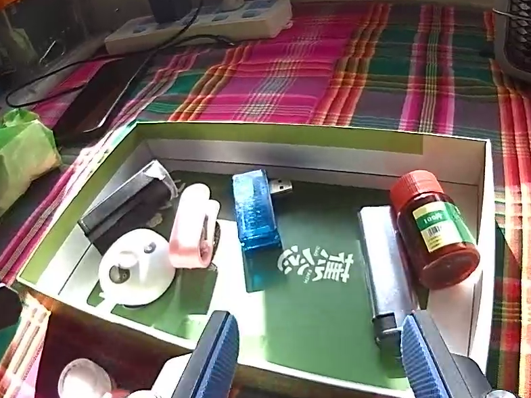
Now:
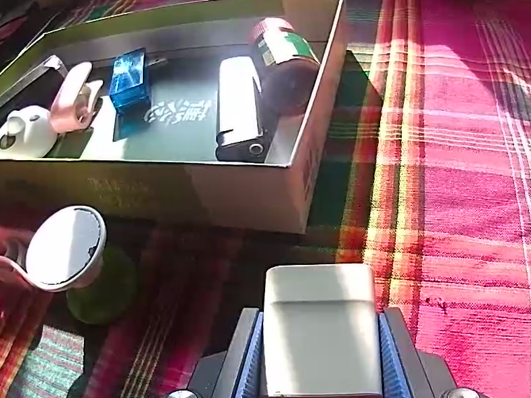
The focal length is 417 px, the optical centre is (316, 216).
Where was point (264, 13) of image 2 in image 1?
[399, 150]
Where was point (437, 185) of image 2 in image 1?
out of view
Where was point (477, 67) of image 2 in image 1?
out of view
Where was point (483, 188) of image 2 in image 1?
out of view
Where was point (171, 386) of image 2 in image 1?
out of view
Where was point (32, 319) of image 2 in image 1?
out of view
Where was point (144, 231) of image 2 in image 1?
out of view
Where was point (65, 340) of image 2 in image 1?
out of view
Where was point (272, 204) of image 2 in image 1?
out of view
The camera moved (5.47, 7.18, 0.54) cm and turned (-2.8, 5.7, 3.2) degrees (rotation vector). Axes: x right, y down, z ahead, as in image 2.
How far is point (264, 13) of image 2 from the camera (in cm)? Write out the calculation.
In image 1: (399, 150)
Lens distortion: too large to triangulate
Depth by eye ≈ 23.1 cm
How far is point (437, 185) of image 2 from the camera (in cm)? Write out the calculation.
In image 1: out of view, so can't triangulate
Depth by eye ≈ 16.4 cm
